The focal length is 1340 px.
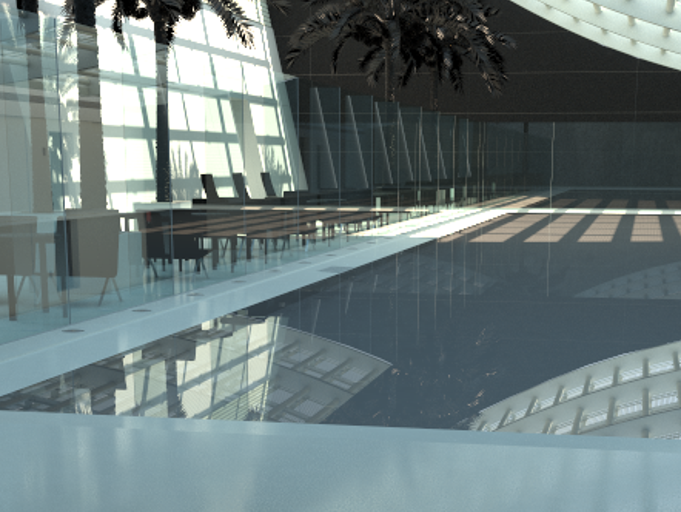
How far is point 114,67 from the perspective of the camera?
13.6 m

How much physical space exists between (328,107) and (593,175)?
873 inches

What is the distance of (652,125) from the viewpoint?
42726 mm

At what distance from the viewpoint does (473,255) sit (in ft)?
74.4

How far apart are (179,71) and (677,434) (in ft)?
30.0

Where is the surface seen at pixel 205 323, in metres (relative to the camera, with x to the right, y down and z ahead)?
(-1.29, 0.65, 13.00)

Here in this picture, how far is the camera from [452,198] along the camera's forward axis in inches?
1461

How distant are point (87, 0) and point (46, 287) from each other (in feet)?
16.0

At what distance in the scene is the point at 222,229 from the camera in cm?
1695

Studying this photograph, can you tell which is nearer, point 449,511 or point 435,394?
point 449,511

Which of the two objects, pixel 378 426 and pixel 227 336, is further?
pixel 227 336

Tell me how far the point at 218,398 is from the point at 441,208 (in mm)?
26714

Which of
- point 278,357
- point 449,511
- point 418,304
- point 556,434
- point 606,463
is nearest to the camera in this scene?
point 449,511

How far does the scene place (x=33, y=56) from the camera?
1179 cm

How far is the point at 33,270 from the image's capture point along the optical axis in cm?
1169

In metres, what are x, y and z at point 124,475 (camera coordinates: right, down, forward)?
(-1.04, 1.04, 6.37)

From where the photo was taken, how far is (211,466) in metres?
6.57

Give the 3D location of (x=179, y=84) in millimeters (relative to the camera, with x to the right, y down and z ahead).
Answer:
(-1767, -1837, 15416)

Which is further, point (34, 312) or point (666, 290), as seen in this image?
point (666, 290)

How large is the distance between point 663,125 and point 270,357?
111ft

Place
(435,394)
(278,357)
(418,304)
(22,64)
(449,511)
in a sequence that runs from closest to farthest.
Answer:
(449,511)
(435,394)
(278,357)
(22,64)
(418,304)

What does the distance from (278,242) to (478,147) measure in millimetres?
23780

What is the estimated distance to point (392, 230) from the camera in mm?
28367
